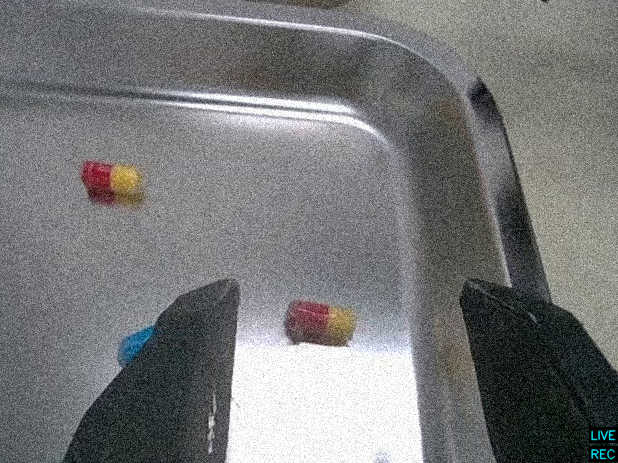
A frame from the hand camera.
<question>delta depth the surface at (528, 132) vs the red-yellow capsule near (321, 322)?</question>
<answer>~6.0 centimetres</answer>
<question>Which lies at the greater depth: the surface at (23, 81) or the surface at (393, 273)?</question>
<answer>The surface at (23, 81)</answer>
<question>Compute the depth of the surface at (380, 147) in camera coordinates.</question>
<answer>~18.3 centimetres</answer>
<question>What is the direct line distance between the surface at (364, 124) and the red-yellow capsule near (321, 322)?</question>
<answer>~8.2 centimetres</answer>
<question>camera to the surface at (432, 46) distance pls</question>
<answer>~17.9 centimetres</answer>
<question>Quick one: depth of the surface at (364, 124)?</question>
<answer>~18.8 centimetres</answer>
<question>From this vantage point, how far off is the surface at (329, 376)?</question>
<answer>~13.4 centimetres</answer>
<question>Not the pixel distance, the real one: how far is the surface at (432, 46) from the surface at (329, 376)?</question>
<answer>~11.5 centimetres</answer>
